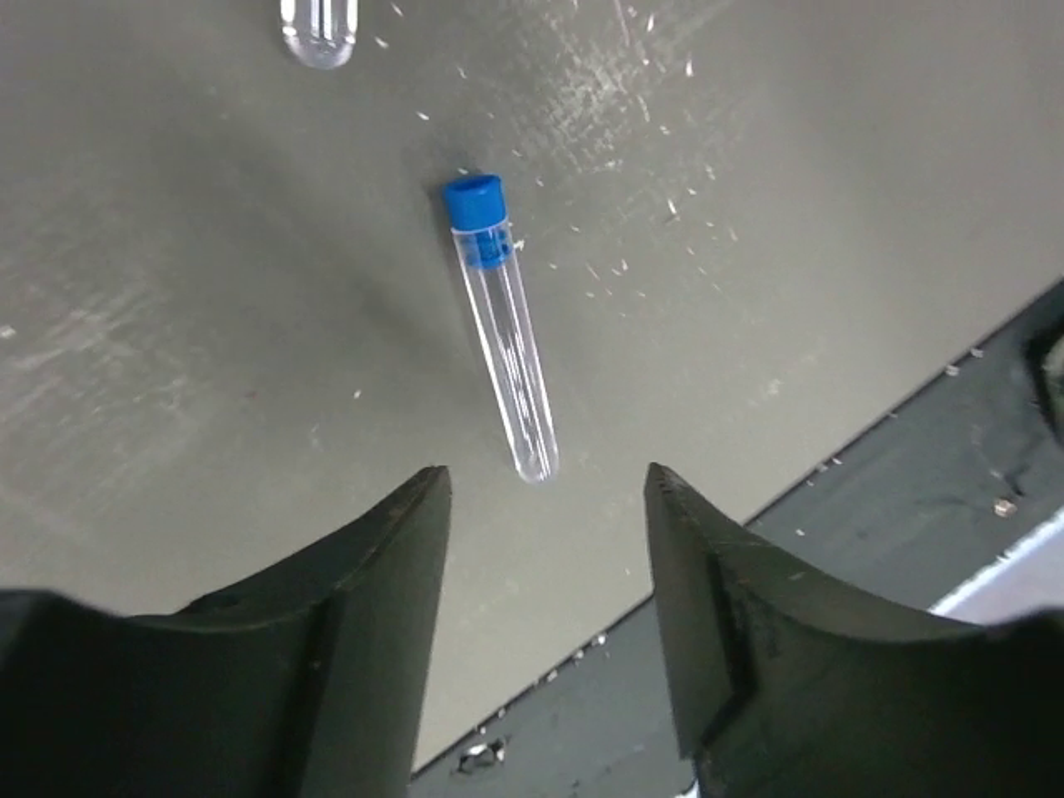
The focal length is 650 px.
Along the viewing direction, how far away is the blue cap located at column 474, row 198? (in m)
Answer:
Approximately 0.140 m.
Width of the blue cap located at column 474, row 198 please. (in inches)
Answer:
Best guess: 0.5 in.
